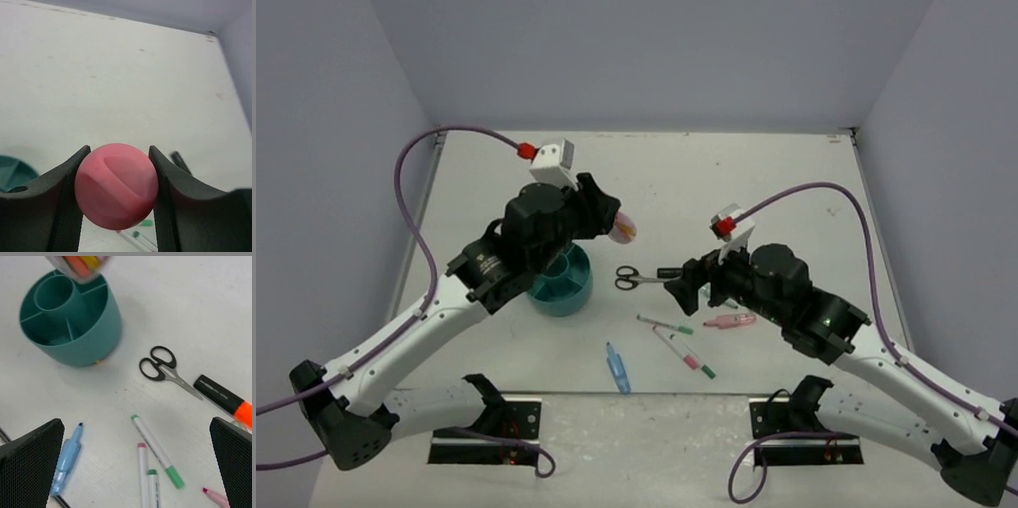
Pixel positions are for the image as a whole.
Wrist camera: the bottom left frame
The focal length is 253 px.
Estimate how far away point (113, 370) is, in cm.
42.7
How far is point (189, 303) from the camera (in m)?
0.44
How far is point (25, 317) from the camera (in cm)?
39.5
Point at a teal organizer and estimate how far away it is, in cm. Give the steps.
Pixel: (70, 317)
Edge pixels: (20, 312), (121, 324)
Size in the image = √((121 − 20)² + (324 − 312)²) = 102 px
Physical size ≈ 16.0 cm
Distance from the camera = focal length × physical size / size in the image = 253 × 16.0 / 102 = 39.7 cm
